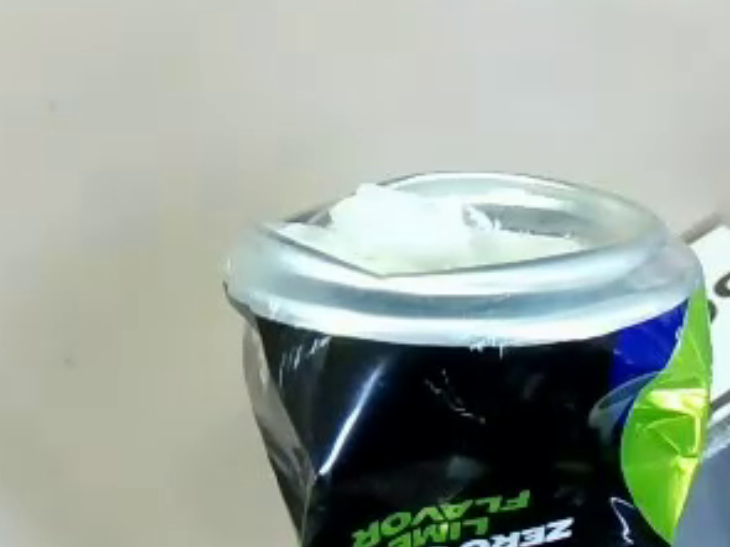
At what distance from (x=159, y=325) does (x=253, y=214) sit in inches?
1.98

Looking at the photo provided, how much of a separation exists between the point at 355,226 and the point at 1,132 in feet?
0.680

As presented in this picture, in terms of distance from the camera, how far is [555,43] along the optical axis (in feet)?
0.956

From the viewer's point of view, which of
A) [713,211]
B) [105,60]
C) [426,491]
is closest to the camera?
[426,491]

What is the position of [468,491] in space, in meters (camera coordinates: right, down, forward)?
(0.012, 0.025, 0.100)

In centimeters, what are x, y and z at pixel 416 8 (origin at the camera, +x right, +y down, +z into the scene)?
(1.8, -8.6, 28.5)

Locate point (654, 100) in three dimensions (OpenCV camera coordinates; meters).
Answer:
(0.101, -0.061, 0.299)

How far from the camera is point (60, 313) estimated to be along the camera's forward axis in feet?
0.969

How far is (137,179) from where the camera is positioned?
28.8 cm

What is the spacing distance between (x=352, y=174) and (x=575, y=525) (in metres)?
0.205

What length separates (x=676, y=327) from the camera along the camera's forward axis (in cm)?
10.6

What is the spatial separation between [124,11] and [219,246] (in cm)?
8.4

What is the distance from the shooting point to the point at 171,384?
1.000ft

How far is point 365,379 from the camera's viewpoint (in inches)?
3.89

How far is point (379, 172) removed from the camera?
295 mm

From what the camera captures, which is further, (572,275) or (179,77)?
(179,77)

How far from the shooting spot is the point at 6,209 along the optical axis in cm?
28.6

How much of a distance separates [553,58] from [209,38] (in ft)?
0.372

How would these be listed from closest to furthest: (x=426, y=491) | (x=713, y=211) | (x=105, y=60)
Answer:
1. (x=426, y=491)
2. (x=105, y=60)
3. (x=713, y=211)

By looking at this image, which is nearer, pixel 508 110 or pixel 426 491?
pixel 426 491

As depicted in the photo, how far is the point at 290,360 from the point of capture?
10.3cm

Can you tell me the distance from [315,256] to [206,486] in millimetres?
225

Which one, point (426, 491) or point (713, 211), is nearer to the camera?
point (426, 491)
